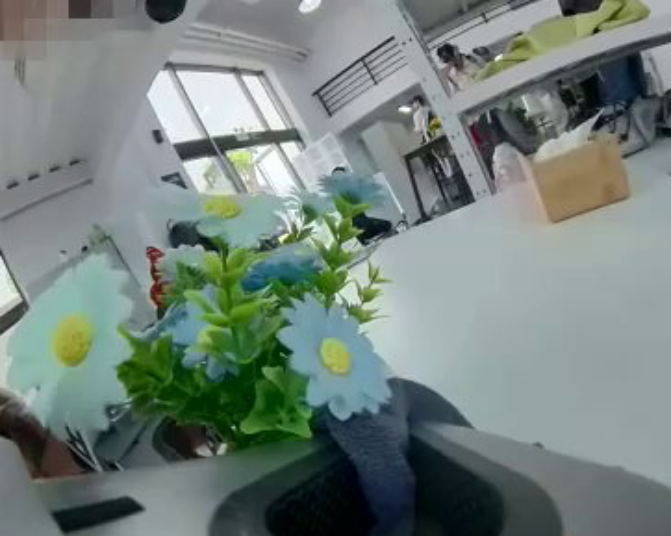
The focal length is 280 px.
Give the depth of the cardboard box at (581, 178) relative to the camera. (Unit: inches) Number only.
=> 10
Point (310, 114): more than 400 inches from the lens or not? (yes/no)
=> No.
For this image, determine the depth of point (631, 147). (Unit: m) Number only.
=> 0.53
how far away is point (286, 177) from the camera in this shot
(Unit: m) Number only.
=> 6.02
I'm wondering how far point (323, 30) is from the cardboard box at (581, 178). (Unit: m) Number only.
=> 7.94
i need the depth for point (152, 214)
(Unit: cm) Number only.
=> 322
